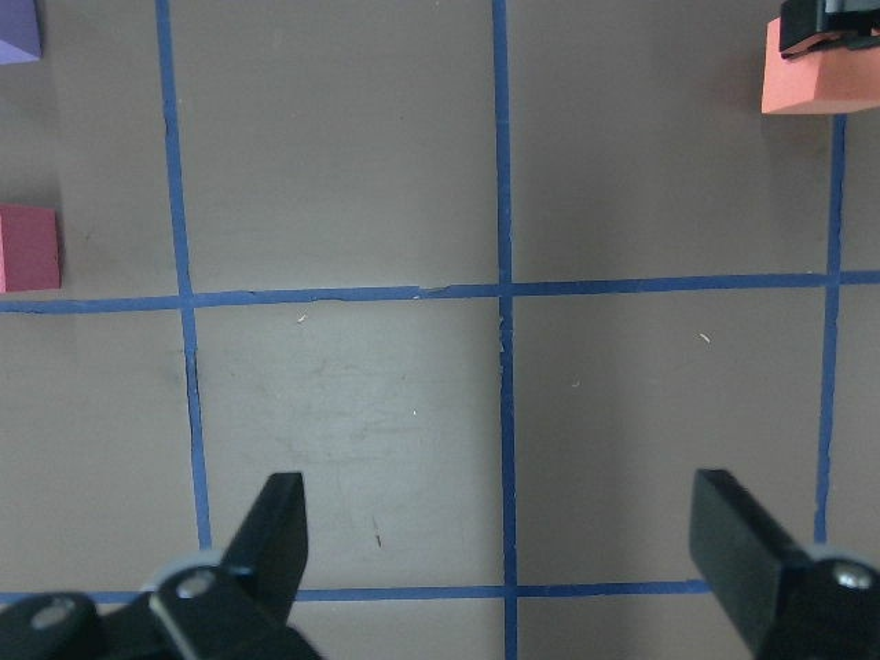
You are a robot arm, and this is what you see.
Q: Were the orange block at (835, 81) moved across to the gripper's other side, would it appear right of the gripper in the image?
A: No.
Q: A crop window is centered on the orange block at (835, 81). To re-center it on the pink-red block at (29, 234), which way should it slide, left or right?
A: Left.
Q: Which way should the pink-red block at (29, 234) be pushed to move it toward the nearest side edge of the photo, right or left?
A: Left.
